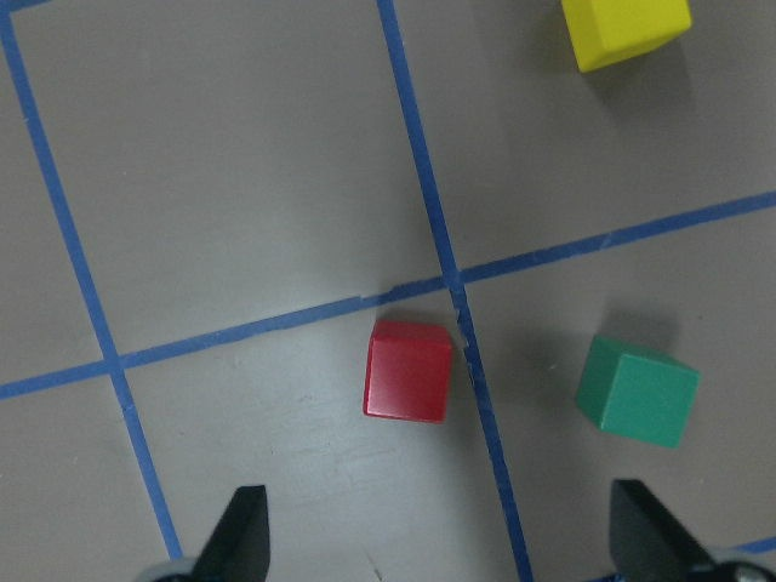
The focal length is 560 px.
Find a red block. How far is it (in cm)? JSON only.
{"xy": [410, 354], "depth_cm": 32.1}
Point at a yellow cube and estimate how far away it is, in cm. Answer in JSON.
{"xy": [612, 30], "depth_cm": 30.5}
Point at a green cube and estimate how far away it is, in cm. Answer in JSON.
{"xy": [637, 393], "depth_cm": 33.0}
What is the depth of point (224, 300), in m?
0.377
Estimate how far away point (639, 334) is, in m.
0.376
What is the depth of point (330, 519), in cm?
40.0
